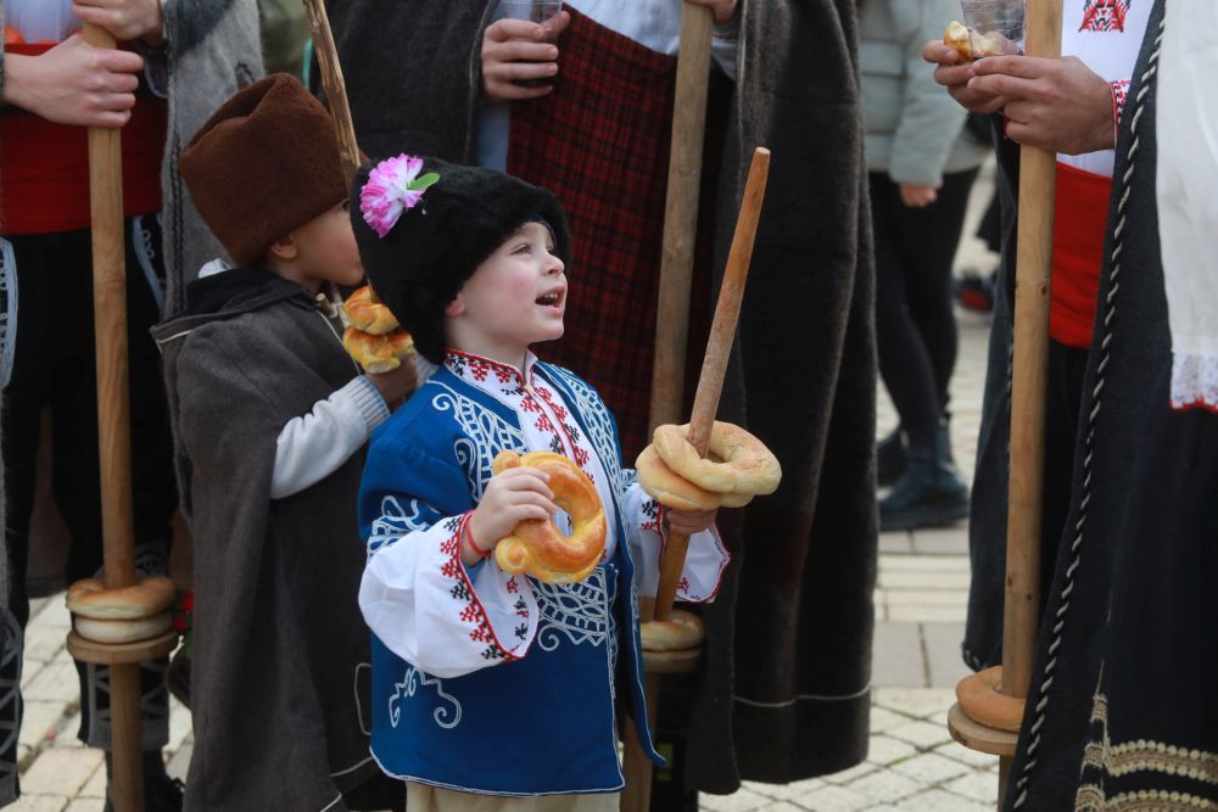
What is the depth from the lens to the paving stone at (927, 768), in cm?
368.9
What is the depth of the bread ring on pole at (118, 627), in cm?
281.8
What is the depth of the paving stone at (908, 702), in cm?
404.7
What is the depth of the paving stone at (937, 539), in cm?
525.8
